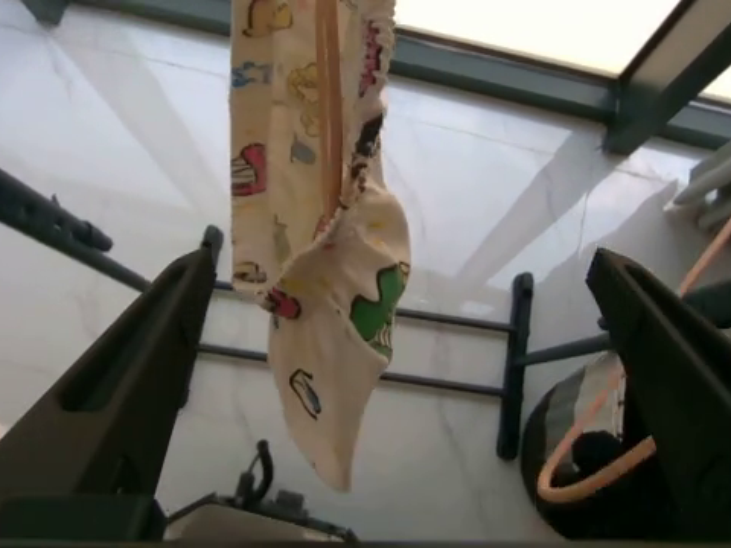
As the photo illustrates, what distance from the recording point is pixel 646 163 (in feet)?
3.554

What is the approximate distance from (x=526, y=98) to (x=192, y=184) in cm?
73.8

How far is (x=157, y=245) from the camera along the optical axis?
1022mm

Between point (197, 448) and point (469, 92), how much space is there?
953 millimetres

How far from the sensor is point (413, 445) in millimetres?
999

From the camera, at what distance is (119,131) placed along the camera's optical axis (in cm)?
104.2

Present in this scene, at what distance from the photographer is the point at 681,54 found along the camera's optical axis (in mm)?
895

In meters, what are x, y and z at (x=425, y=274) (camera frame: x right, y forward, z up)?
(0.126, 1.034, -0.002)

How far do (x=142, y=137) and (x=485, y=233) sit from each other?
761mm

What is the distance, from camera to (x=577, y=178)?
1.070 m

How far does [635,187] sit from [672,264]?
0.183m

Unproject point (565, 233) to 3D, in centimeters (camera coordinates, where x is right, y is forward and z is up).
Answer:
(43.0, 105.4, 8.7)

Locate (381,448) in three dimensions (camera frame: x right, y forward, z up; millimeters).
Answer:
(33, 997, -354)

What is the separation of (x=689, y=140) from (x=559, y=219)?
34.3 centimetres

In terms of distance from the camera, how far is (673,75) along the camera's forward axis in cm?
90.8

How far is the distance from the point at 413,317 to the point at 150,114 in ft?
2.331

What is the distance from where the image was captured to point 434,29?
1.033 meters

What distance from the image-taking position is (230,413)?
100.2 centimetres
